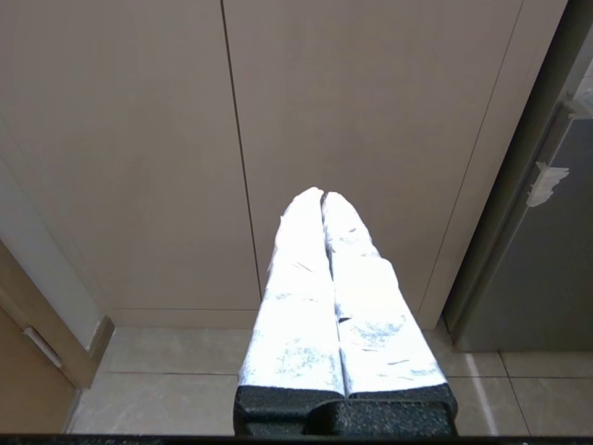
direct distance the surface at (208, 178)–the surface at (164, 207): 14.1 centimetres
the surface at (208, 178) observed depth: 85.1 centimetres
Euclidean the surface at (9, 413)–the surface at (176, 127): 69.6 centimetres
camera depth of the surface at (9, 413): 81.9 centimetres
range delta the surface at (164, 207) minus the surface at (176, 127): 14.4 centimetres
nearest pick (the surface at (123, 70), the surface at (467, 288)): the surface at (123, 70)
